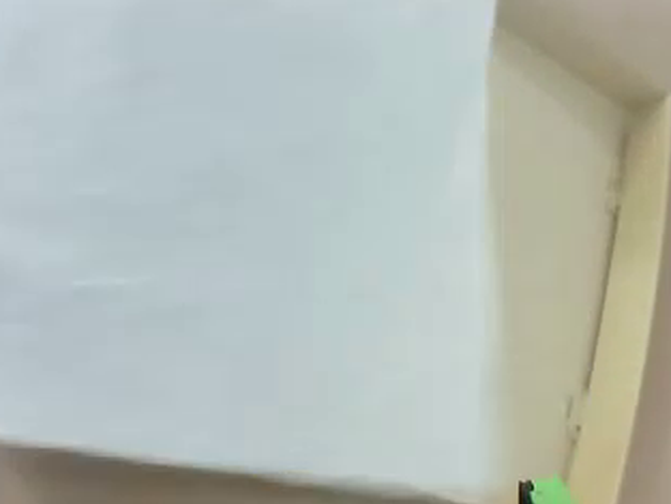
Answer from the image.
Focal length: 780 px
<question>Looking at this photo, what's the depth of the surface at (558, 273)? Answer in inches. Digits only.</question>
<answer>20.7</answer>
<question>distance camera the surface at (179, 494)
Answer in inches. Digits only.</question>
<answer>20.3</answer>
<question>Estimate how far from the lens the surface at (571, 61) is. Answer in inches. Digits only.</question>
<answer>22.7</answer>
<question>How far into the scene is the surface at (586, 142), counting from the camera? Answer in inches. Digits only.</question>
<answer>22.4</answer>
